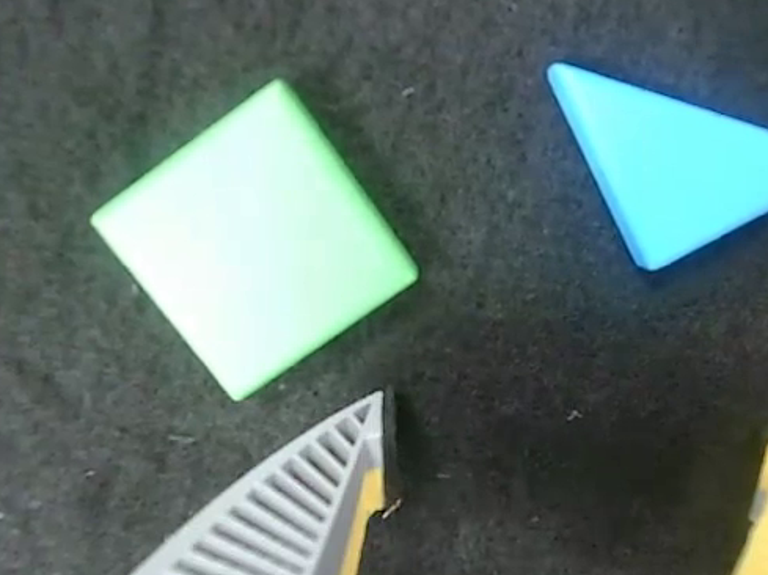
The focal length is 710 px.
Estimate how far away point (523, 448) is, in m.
0.125
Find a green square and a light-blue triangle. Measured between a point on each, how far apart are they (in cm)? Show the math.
Green square: pixel (258, 239), depth ≈ 10.6 cm
Light-blue triangle: pixel (680, 167), depth ≈ 10.6 cm
Offset across the image ≈ 6.3 cm
Depth offset = 10.6 - 10.6 = 0.0 cm
Distance = sqrt(offset across the image^2 + depth offset^2) = sqrt(6.3^2 + 0.0^2) = 6.3 cm
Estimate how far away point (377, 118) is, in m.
0.112
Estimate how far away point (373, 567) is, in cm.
13.0
